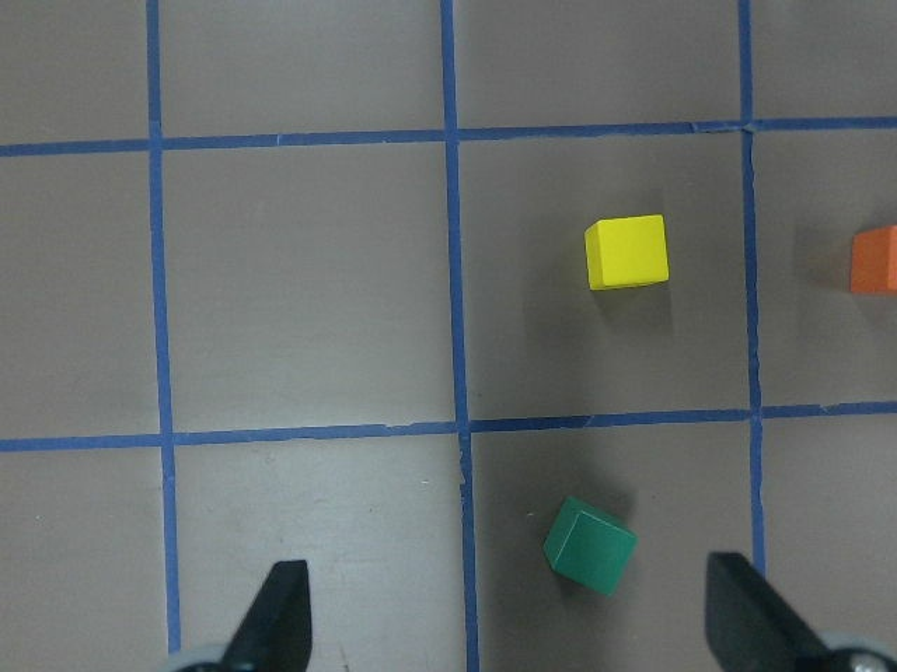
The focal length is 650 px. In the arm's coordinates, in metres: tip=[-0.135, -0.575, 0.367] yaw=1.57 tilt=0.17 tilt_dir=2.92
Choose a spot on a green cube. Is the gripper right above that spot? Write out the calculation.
Green cube: at (590, 546)
Spot straight below the gripper: (456, 431)
Error right in the image ≈ 0.096 m
Error up in the image ≈ -0.084 m
Image right, in the arm's axes = (cos(yaw), sin(yaw)) = (cos(1.57), sin(1.57)) = (0.001, 1.000)
Image up, in the arm's axes = (-sin(yaw), cos(yaw)) = (-1.000, 0.001)
Move = error right · image right + error up · image up = 0.096 · (0.001, 1.000) + (-0.084) · (-1.000, 0.001) = (0.084, 0.096) m
New position = tip + move = (-0.135, -0.575) + (0.084, 0.096) = (-0.051, -0.479) m
Distance to move = √(0.084² + 0.096²) = 0.128 m
Lined up (within 0.02 m)? 0.128 ≥ 0.02, so no
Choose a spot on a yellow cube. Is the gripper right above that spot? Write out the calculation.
Yellow cube: at (627, 245)
Spot straight below the gripper: (456, 431)
Error right in the image ≈ 0.128 m
Error up in the image ≈ 0.138 m
Image right, in the arm's axes = (cos(yaw), sin(yaw)) = (cos(1.57), sin(1.57)) = (0.001, 1.000)
Image up, in the arm's axes = (-sin(yaw), cos(yaw)) = (-1.000, 0.001)
Move = error right · image right + error up · image up = 0.128 · (0.001, 1.000) + 0.138 · (-1.000, 0.001) = (-0.138, 0.128) m
New position = tip + move = (-0.135, -0.575) + (-0.138, 0.128) = (-0.273, -0.447) m
Distance to move = √((-0.138)² + 0.128²) = 0.188 m
Lined up (within 0.02 m)? 0.188 ≥ 0.02, so no
